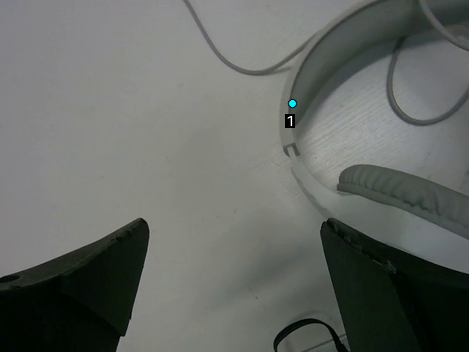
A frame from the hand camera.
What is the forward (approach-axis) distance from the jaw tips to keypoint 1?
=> Roughly 12.0cm
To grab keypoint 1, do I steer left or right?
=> Right
